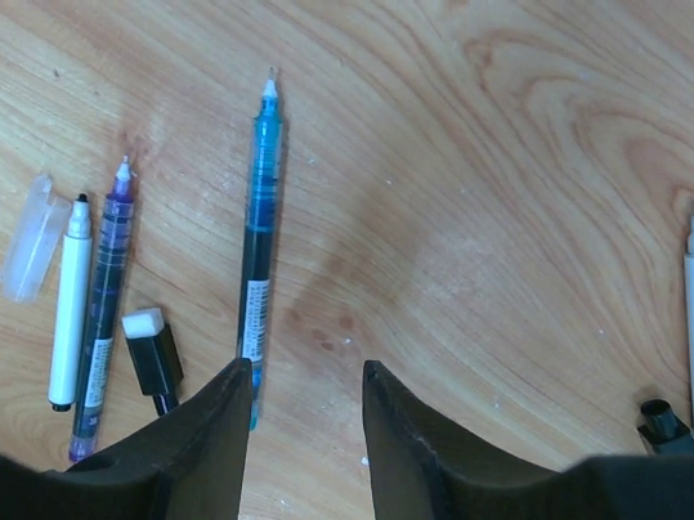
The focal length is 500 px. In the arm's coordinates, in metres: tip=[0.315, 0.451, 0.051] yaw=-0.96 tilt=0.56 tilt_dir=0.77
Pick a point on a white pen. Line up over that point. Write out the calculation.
White pen: at (75, 267)
Spot straight below the gripper: (301, 333)
Offset right in the image ≈ -0.078 m
Offset up in the image ≈ 0.025 m
Image right, in the arm's axes = (cos(yaw), sin(yaw)) = (cos(-0.96), sin(-0.96)) = (0.574, -0.819)
Image up, in the arm's axes = (-sin(yaw), cos(yaw)) = (0.819, 0.574)
Move = offset right × image right + offset up × image up = -0.078 × (0.574, -0.819) + 0.025 × (0.819, 0.574) = (-0.024, 0.078) m
New position = tip + move = (0.315, 0.451) + (-0.024, 0.078) = (0.291, 0.529) m
Distance to move = √((-0.024)² + 0.078²) = 0.082 m
Lined up already (within 0.02 m)? 0.082 ≥ 0.02, so no
